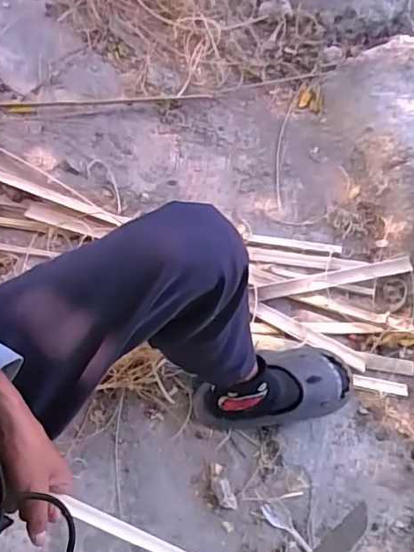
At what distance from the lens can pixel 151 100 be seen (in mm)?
1350

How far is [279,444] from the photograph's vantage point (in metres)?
1.020

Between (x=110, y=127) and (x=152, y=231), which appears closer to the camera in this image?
(x=152, y=231)

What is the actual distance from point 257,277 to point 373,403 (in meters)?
0.332

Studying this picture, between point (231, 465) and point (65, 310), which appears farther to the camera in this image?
point (231, 465)

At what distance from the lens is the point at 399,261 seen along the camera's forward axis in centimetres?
124.6

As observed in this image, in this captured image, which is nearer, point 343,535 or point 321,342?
point 343,535

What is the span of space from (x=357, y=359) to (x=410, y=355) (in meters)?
0.126

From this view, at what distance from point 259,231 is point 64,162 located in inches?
17.90

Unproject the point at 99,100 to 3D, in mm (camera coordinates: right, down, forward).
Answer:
(-261, -398, 1313)

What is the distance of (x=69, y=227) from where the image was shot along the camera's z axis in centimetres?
107.8

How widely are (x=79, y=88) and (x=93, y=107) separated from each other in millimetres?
69

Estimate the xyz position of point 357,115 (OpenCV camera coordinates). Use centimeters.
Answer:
(33.0, -35.7, 141.4)

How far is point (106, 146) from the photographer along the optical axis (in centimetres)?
127.1

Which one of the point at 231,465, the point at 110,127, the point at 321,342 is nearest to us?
the point at 231,465

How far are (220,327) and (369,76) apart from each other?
3.240 feet

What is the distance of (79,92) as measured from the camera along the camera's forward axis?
1.322m

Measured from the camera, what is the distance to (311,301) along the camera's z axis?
1163 mm

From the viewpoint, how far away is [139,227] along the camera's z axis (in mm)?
561

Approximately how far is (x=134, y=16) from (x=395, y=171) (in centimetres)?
74.4

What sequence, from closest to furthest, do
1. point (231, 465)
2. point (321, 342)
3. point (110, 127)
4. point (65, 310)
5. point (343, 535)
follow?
1. point (65, 310)
2. point (343, 535)
3. point (231, 465)
4. point (321, 342)
5. point (110, 127)

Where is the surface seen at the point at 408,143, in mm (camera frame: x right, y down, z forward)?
(426, -277, 1358)

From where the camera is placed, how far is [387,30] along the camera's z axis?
1.617m
